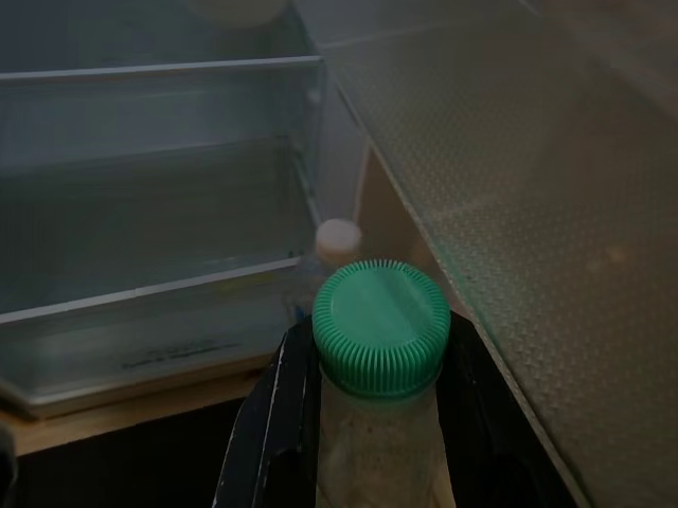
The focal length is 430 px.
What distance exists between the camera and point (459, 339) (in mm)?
84

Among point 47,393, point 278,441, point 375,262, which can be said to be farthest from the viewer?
point 47,393

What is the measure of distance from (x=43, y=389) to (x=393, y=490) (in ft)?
1.992

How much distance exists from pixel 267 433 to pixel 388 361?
2.5cm

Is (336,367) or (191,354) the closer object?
(336,367)

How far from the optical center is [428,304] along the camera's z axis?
8.9 centimetres

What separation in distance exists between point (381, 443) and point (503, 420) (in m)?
0.039

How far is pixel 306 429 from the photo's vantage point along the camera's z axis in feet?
0.227

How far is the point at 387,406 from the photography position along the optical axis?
8.8 cm

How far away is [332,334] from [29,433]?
72.9 centimetres

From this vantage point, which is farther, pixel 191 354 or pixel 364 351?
pixel 191 354

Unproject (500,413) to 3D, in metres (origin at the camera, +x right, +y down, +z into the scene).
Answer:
(0.026, 0.027, 0.069)

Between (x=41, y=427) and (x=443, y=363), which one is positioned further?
(x=41, y=427)

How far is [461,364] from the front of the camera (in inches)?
3.15

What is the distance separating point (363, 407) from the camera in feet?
0.292

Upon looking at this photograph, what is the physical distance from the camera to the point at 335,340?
3.26 inches

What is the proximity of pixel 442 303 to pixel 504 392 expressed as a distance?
2.2cm

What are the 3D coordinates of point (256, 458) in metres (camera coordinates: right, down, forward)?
(-0.012, 0.031, 0.063)

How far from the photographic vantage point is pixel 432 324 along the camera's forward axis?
8.5 cm

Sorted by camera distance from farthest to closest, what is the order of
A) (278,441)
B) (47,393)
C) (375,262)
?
1. (47,393)
2. (375,262)
3. (278,441)

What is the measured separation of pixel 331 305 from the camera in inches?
3.54

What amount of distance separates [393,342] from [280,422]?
2.6 centimetres

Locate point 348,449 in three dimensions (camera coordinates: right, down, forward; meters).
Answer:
(0.002, 0.048, 0.102)
